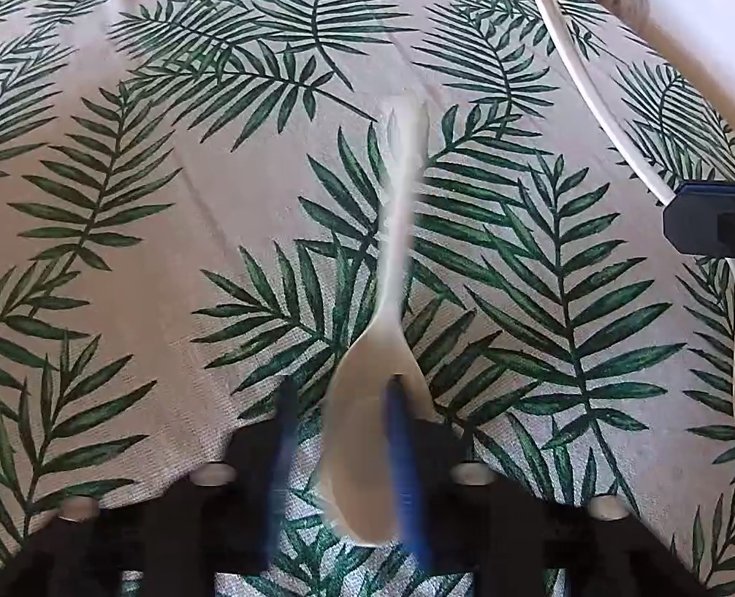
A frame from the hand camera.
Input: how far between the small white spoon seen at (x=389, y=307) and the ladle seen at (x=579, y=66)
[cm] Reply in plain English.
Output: The real-world distance between the small white spoon seen at (x=389, y=307) and the ladle seen at (x=579, y=66) is approximately 9.9 centimetres.
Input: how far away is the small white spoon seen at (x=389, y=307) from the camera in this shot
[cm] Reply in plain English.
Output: The distance between the lens and the small white spoon seen at (x=389, y=307) is 14.2 centimetres.
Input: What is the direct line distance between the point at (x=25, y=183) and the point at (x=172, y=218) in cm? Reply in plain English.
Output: A string stretched from the point at (x=25, y=183) to the point at (x=172, y=218) would measure 8.2 centimetres.
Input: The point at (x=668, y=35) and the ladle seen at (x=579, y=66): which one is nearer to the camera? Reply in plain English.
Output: Of the two, the point at (x=668, y=35) and the ladle seen at (x=579, y=66), the one nearest the camera is the ladle seen at (x=579, y=66).
